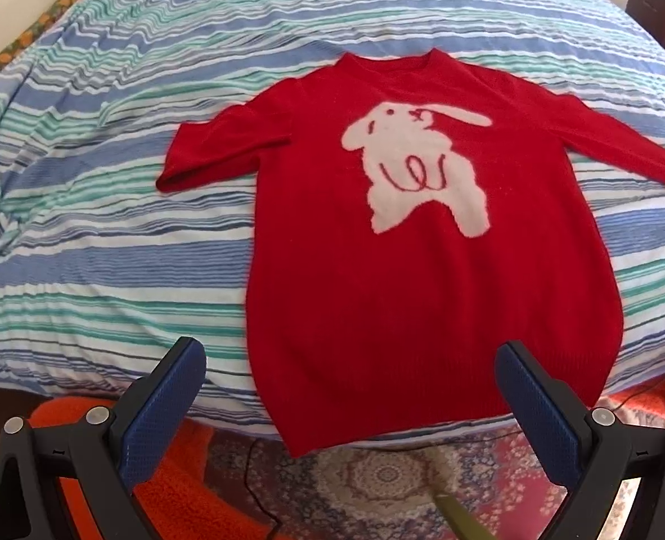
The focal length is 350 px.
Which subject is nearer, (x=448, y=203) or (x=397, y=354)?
(x=397, y=354)

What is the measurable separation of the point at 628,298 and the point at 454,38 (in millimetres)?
484

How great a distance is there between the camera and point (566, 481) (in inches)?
2.28

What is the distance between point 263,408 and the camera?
262 millimetres

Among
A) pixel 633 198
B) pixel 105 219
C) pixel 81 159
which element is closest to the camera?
pixel 633 198

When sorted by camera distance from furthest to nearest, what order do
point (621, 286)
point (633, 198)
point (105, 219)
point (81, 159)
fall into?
1. point (81, 159)
2. point (105, 219)
3. point (633, 198)
4. point (621, 286)

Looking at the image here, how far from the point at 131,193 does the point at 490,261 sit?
41.8cm

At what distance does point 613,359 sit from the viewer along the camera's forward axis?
0.218m

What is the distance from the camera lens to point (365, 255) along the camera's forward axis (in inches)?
11.47

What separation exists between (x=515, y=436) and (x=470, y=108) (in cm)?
64.0

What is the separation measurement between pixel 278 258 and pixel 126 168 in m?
0.298

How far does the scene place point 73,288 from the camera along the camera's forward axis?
1.053 feet

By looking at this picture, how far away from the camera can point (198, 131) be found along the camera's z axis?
0.401 meters

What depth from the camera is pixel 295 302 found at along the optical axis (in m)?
0.281

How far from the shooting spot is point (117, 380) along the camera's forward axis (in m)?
0.279

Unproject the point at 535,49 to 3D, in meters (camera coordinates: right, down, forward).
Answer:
(0.346, -0.371, 0.429)

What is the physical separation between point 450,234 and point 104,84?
705 millimetres

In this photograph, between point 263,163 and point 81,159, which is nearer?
point 263,163

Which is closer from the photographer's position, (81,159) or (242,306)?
(242,306)

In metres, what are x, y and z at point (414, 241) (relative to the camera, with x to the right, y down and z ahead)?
(0.070, -0.024, 0.290)

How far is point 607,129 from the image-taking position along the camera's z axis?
0.332 metres

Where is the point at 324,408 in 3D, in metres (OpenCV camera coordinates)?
(-0.007, 0.107, 0.254)

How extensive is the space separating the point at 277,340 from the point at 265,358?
18 millimetres
